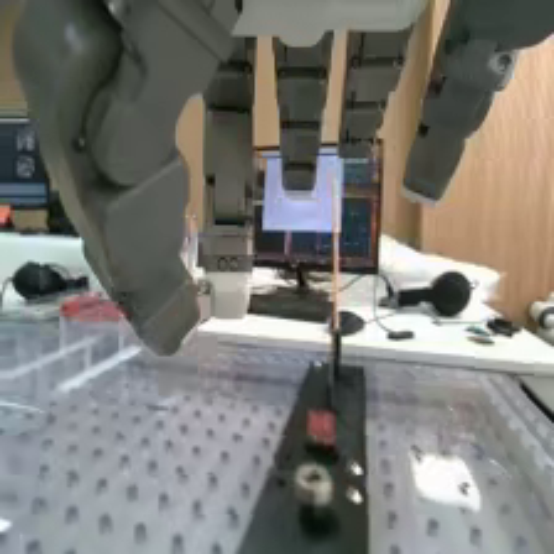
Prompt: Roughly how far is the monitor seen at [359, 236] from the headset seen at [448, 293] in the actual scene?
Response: 28.3 centimeters.

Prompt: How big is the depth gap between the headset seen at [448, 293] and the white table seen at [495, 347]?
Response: 22.2 centimeters.

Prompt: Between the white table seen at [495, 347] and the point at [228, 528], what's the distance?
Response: 72.8 centimeters.

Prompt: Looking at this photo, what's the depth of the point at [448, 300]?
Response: 95.1 centimeters.

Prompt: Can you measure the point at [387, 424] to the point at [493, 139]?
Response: 242.9 centimeters.

